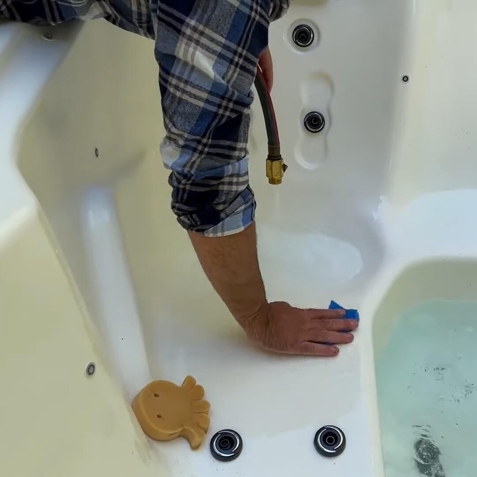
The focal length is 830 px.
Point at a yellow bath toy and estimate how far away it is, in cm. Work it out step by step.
Location: (173, 411)
Edge pixels: (132, 401), (210, 421)
Size in pixels = sqrt((210 - 132)^2 + (421 - 401)^2) = 81 px
Real size ≈ 12.5 cm
Depth = focal length * real size / size in pixels = 830 * 12.5 / 81 = 128.1 cm
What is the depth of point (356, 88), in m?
1.801
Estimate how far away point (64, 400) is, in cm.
100.4
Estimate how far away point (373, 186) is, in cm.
179.1
